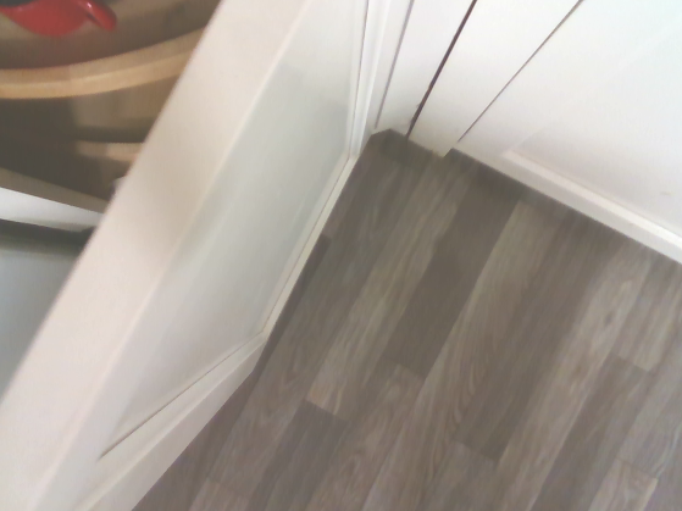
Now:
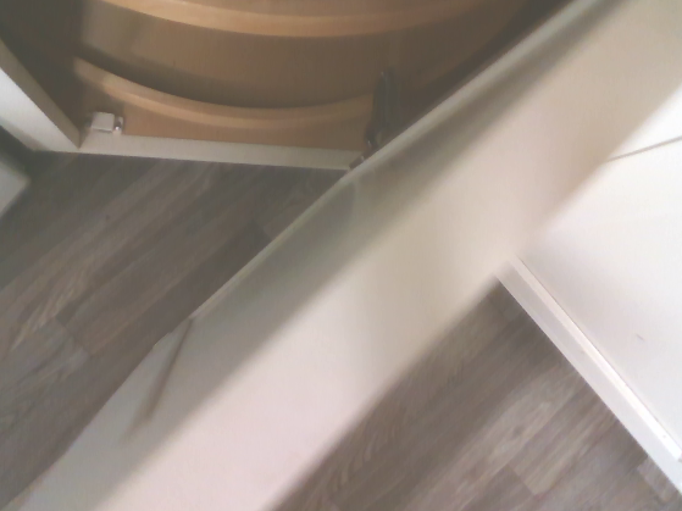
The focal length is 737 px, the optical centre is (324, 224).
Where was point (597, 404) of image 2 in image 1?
[677, 266]
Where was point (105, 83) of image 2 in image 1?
[109, 153]
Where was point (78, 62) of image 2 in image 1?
[81, 145]
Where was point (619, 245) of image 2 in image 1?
[593, 120]
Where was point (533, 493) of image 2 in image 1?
[646, 369]
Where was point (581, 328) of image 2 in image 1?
[620, 203]
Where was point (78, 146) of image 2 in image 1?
hidden
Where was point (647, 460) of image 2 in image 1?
out of view
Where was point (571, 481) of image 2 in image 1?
[679, 346]
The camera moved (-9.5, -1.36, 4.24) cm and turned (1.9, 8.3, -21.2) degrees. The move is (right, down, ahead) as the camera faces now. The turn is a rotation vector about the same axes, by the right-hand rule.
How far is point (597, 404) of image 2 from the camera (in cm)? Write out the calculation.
Same point in image 1: (677, 266)
Lens distortion: small
With the camera's turn undone = (677, 266) rotated by (-1.9, -8.3, 21.2) degrees = (516, 387)
Disparity in x = 516 - 597 = -81 px
Pixels from centre = 516 - 324 = 192 px
Depth = (focal length * move right - pixels from centre * move ahead) / disparity = (737 * (-9.5) - 192 * 4.24) / (-81) = (-7001.5 - 814.08) / (-81) = -7815.58 / (-81) = 96.5 cm
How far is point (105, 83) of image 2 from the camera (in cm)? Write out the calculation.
Same point in image 1: (109, 153)
Lens distortion: small
With the camera's turn undone = (109, 153) rotated by (-1.9, -8.3, 21.2) degrees = (30, 78)
Disparity in x = 30 - 105 = -75 px
Pixels from centre = 30 - 324 = -294 px
Depth = (focal length * move right - pixels from centre * move ahead) / disparity = (737 * (-9.5) - (-294) * 4.24) / (-75) = (-7001.5 - (-1246.56)) / (-75) = -5754.94 / (-75) = 76.7 cm
